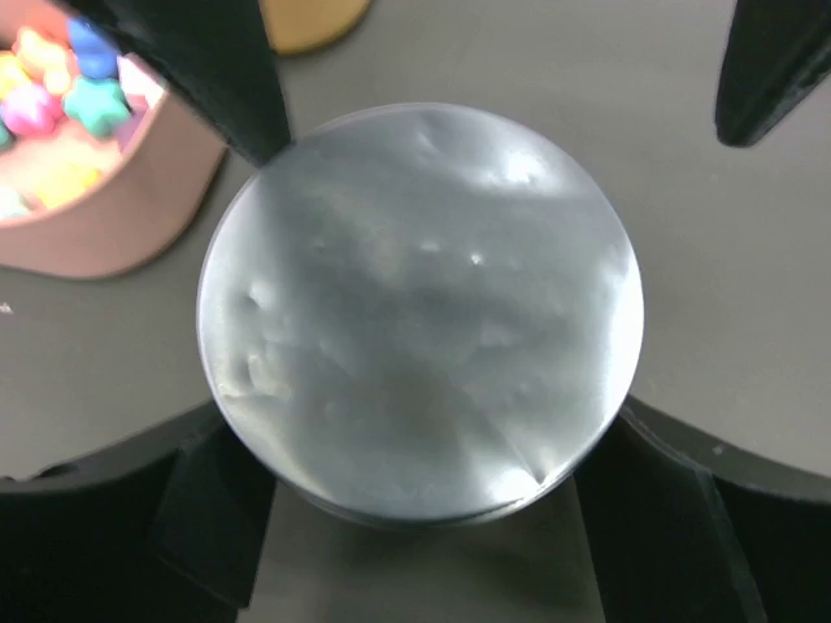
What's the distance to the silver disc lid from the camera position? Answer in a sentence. I'd estimate 9.0 centimetres.
